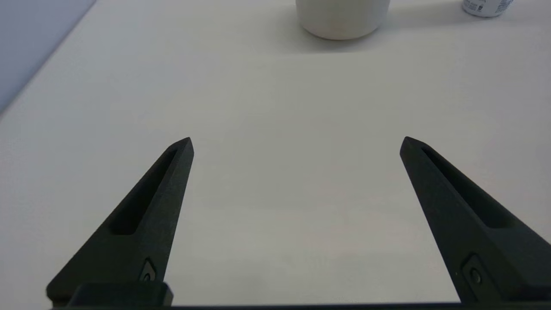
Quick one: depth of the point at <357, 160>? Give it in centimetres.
~24.0 centimetres

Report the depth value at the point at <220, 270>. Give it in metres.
~0.206 metres

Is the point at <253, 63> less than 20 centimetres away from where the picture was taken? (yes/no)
no

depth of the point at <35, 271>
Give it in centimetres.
~22.3 centimetres

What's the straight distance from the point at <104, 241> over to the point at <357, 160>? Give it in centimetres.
~20.6 centimetres

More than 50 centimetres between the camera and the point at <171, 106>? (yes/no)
no

